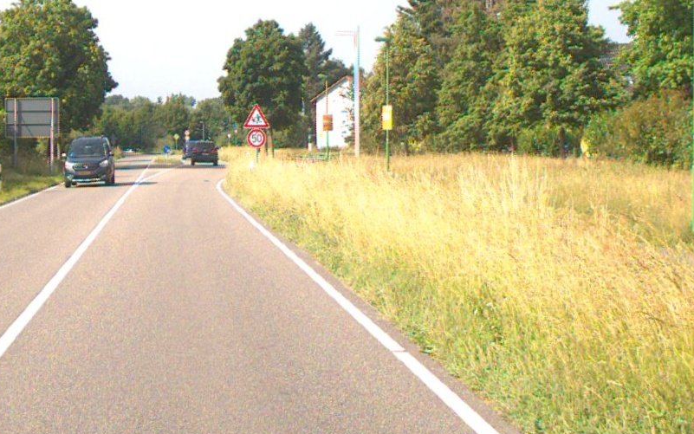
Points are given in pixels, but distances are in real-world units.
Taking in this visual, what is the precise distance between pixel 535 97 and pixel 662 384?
178 feet

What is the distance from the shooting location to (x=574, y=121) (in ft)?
201

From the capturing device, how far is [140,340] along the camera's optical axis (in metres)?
11.0

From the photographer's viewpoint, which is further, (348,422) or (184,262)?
(184,262)

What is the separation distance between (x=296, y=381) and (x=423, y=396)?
88 cm

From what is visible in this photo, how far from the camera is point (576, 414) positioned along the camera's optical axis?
7944 mm

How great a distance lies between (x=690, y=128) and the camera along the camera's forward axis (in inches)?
1652

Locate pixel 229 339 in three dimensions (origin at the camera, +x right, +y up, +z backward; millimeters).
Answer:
(-940, -931, -11212)

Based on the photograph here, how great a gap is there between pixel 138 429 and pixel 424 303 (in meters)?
5.51

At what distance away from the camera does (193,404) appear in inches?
329

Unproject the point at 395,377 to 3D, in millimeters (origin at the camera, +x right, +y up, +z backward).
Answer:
(316, -1025, -9599)

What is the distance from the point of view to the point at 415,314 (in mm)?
12642

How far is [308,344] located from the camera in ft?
36.4

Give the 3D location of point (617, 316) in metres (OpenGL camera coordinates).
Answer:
(1.43, -0.50, -7.73)

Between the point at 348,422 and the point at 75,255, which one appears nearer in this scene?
the point at 348,422

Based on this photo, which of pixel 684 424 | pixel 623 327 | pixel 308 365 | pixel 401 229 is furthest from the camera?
pixel 401 229

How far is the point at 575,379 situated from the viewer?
8.36 metres

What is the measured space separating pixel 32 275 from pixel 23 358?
6.60 m

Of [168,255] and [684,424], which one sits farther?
[168,255]

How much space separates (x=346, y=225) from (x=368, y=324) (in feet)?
21.8

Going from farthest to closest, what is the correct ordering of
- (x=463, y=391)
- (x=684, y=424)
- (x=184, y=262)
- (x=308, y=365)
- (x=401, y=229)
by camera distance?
(x=184, y=262) → (x=401, y=229) → (x=308, y=365) → (x=463, y=391) → (x=684, y=424)

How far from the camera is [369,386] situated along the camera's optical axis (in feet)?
30.1

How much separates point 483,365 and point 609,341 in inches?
68.2
